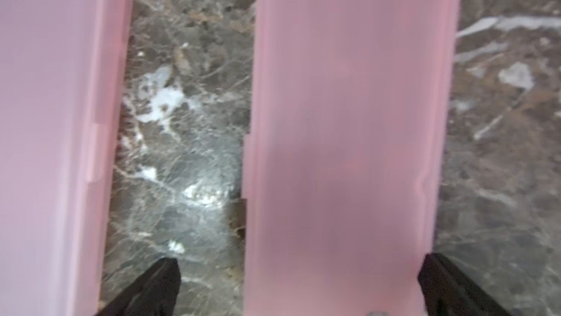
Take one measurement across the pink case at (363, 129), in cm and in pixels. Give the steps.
True size: about 8.7 cm
Edges: (251, 121), (444, 135)
Size in the image = sqrt((444 - 251)^2 + (135 - 121)^2) = 194 px
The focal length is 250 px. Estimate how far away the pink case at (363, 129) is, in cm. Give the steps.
Distance from the camera = focal length * true size / size in the image = 250 * 8.7 / 194 = 11.2 cm
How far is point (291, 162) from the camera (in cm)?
11.8
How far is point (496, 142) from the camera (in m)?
0.108
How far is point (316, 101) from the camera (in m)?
0.114
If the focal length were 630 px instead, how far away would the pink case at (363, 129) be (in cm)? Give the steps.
Distance from the camera = focal length * true size / size in the image = 630 * 8.7 / 194 = 28.3 cm
